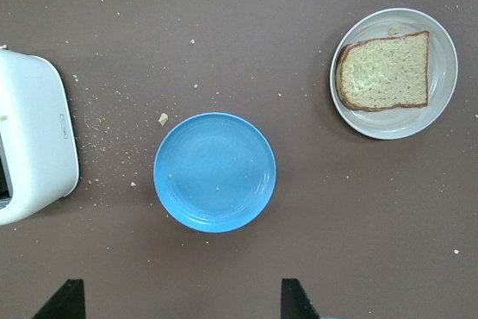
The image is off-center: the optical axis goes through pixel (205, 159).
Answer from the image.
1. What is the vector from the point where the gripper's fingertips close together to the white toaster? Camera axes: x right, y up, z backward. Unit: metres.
(-0.211, 0.109, -0.236)
